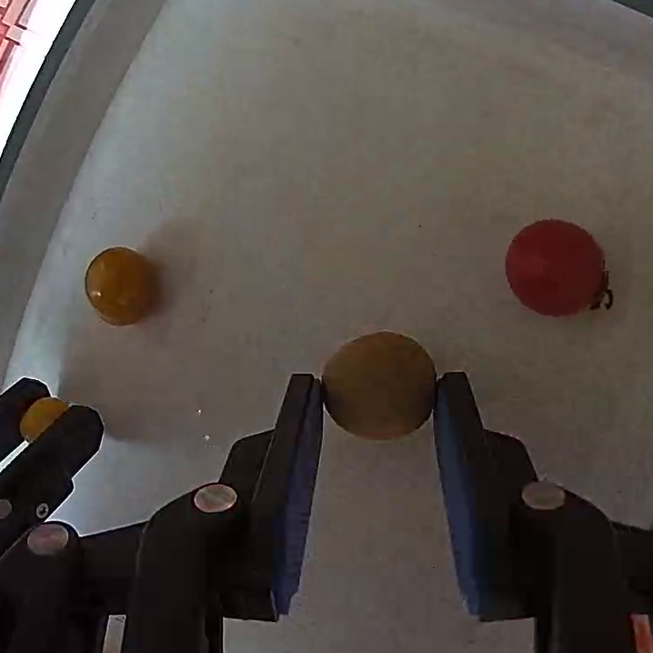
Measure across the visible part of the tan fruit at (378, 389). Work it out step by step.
Actual size ~ 2.4 cm
Endpoints: (378, 332), (378, 438)
Apparent size = 438 - 332 = 106 px
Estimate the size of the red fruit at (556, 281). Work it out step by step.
Actual size ~ 2.2 cm
Endpoints: (547, 219), (562, 316)
Apparent size = sqrt((562 - 547)**2 + (316 - 219)**2) = 98 px
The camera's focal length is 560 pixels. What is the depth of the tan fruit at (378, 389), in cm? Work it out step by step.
Depth = focal length * actual size / apparent size = 560 * 2.4 / 106 = 12.7 cm
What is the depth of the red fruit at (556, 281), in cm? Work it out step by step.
Depth = focal length * actual size / apparent size = 560 * 2.2 / 98 = 12.6 cm
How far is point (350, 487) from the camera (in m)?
0.14
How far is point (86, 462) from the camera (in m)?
0.17
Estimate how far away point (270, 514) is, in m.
0.07
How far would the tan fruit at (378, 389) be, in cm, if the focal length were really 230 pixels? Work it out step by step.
Depth = focal length * actual size / apparent size = 230 * 2.4 / 106 = 5.2 cm
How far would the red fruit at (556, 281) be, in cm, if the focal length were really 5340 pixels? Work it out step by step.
Depth = focal length * actual size / apparent size = 5340 * 2.2 / 98 = 119.9 cm
